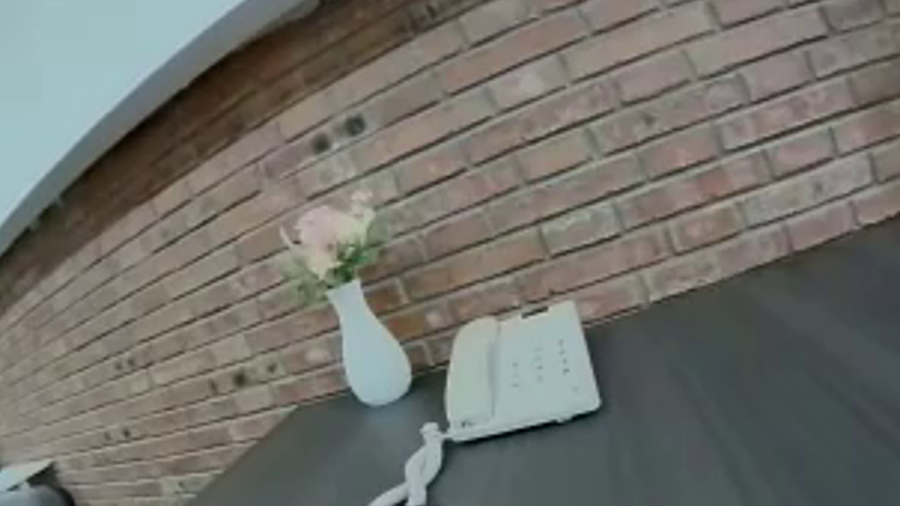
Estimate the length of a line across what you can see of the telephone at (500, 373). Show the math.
Physical size ≈ 16.9 cm
Endpoints: (447, 385), (587, 356)
Size in pixels = sqrt((587 - 447)^2 + (385 - 356)^2) = 143 px
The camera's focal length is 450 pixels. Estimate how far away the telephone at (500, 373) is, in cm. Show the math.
Distance = focal length * physical size / size in pixels = 450 * 16.9 / 143 = 53.2 cm
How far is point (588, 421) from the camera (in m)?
0.446
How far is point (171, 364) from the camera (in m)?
1.016
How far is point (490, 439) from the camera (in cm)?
49.5
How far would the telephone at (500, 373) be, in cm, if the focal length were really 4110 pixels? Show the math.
Distance = focal length * physical size / size in pixels = 4110 * 16.9 / 143 = 485.7 cm
